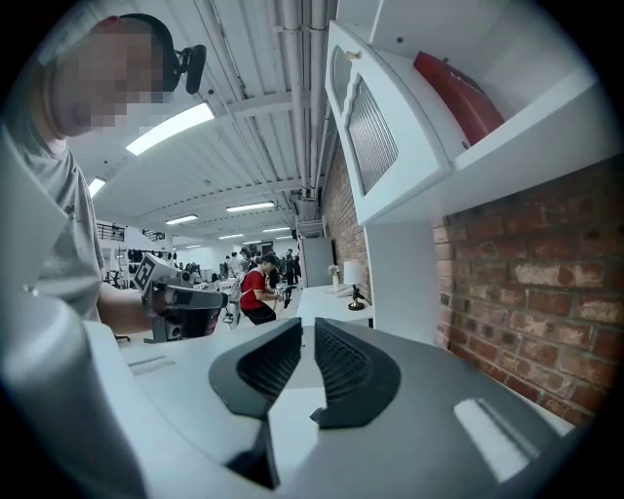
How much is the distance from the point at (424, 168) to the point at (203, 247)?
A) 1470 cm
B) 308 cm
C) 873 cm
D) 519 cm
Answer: D
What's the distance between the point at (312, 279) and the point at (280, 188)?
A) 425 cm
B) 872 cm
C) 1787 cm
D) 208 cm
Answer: D
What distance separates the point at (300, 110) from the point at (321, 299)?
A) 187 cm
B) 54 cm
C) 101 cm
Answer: A
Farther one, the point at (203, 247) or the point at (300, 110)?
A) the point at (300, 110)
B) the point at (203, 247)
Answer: B
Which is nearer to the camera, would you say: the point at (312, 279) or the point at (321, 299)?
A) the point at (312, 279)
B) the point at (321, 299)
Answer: B
